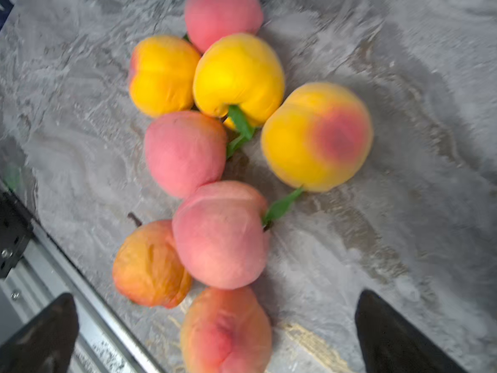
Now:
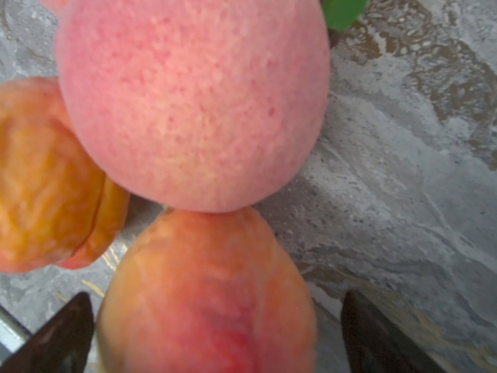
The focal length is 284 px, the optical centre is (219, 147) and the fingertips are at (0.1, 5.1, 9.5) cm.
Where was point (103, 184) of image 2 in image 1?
[184, 270]
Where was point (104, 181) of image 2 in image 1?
[184, 268]
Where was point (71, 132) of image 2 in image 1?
[173, 248]
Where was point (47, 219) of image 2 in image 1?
[164, 285]
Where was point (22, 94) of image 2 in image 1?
[157, 232]
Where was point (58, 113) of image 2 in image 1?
[169, 240]
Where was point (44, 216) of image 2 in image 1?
[163, 283]
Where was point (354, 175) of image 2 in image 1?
[304, 273]
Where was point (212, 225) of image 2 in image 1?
[225, 294]
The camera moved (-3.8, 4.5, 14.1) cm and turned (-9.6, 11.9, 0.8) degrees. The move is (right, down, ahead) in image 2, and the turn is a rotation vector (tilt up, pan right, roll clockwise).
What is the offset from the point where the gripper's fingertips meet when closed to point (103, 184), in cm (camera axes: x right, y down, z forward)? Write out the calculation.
In image 1: (184, 270)
Lens distortion: small, but non-square pixels can throw off triangulation
Estimated depth ~ 10.6 cm
Right of the camera = (x - centre x) * depth / focal length = (103 - 219) * 10.6 / 284 = -4.3 cm
Down from the camera = (y - centre y) * depth / focal length = (184 - 147) * 10.6 / 284 = 1.4 cm
Offset = (right, down, depth) - fingertips = (-4.3, 1.4, 10.6) - (0.1, 5.1, 9.5) = (-4.4, -3.7, 1.1) cm
Between the fingers? no
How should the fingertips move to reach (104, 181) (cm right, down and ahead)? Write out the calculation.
In image 1: (184, 268)
Lens distortion: small, but non-square pixels can throw off triangulation
Estimated depth ~ 10.7 cm
Right of the camera = (x - centre x) * depth / focal length = (104 - 219) * 10.7 / 284 = -4.3 cm
Down from the camera = (y - centre y) * depth / focal length = (181 - 147) * 10.7 / 284 = 1.3 cm
Offset = (right, down, depth) - fingertips = (-4.3, 1.3, 10.7) - (0.1, 5.1, 9.5) = (-4.4, -3.8, 1.2) cm
Between the fingers? no
